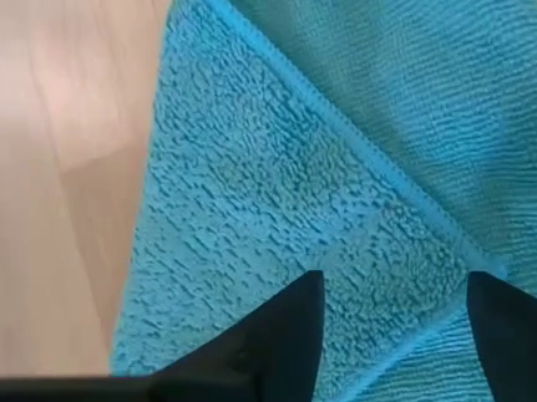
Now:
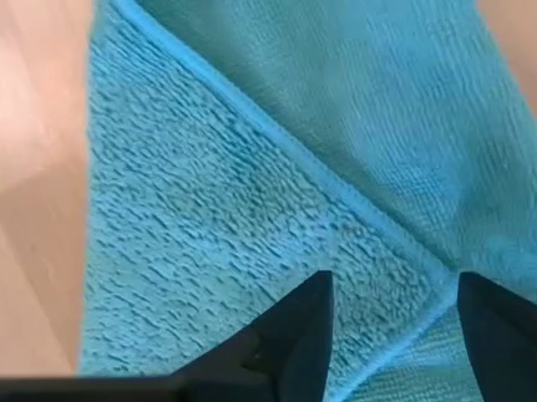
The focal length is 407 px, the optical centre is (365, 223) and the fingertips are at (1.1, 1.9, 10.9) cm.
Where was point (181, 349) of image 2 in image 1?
[213, 319]
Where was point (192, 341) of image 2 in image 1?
[224, 313]
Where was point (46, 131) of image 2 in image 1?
[120, 116]
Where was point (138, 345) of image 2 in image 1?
[173, 312]
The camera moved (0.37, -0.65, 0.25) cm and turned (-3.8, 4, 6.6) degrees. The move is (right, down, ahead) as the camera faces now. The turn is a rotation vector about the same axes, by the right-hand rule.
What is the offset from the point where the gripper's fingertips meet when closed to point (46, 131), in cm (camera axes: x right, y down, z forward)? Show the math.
Match in image 1: (120, 116)
Lens distortion: small
With the camera's turn undone = (120, 116) rotated by (3.8, -4, -6.6) degrees = (61, 114)
Parallax in y = 114 - 131 = -17 px
Pixels from centre = 114 - 223 = -109 px
Depth = (focal length * move down - pixels from centre * move ahead) / parallax = (407 * (-0.65) - (-109) * 0.25) / (-17) = (-264.55 - (-27.25)) / (-17) = -237.3 / (-17) = 14.0 cm
Right of the camera = (x - centre x) * depth / focal length = (46 - 365) * 14.0 / 407 = -11.0 cm
Down from the camera = (y - centre y) * depth / focal length = (131 - 223) * 14.0 / 407 = -3.2 cm
From the fingertips = (right, down, depth) - fingertips = (-11.0, -3.2, 14.0) - (1.1, 1.9, 10.9) = (-12.1, -5.1, 3.1) cm
Would closing now pinch that exact spot? no
